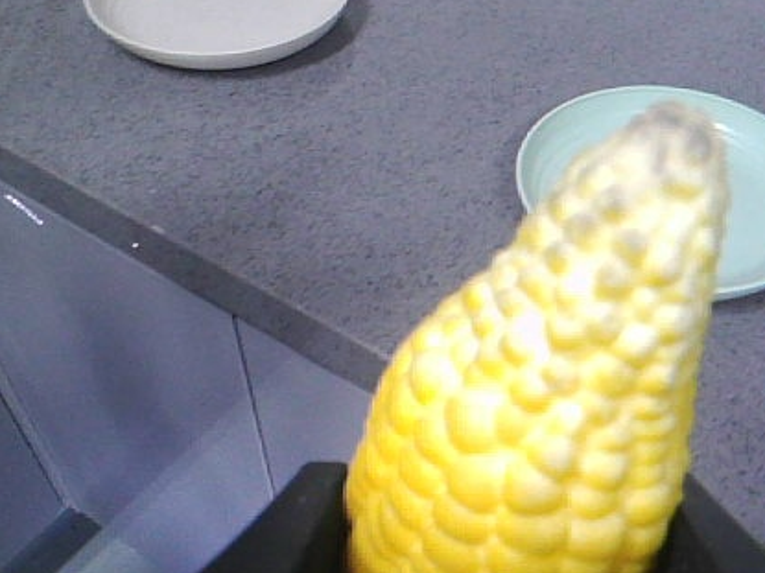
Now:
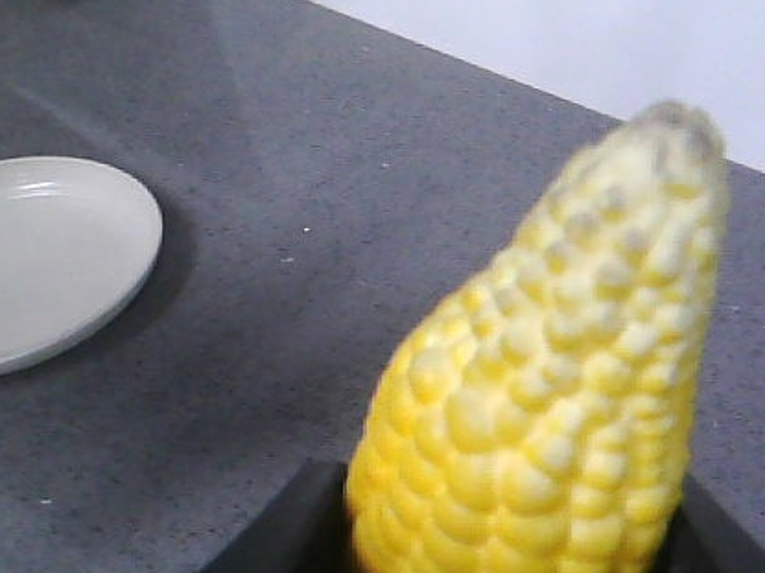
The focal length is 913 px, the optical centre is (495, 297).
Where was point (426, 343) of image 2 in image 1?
moved
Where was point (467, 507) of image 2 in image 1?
moved
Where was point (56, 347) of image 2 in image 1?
[299, 47]
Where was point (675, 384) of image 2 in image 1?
moved
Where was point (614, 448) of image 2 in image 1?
moved
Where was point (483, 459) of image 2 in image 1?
moved
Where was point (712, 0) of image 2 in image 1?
out of view
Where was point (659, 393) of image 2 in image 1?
moved
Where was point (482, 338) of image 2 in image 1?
moved
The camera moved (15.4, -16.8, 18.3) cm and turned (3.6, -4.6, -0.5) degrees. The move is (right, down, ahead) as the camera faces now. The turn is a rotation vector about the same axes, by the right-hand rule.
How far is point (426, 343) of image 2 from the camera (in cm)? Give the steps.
In image 1: it moved, so can't triangulate
Depth ≈ 10.2 cm
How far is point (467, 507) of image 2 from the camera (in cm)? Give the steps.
In image 1: it moved, so can't triangulate
Depth ≈ 9.5 cm
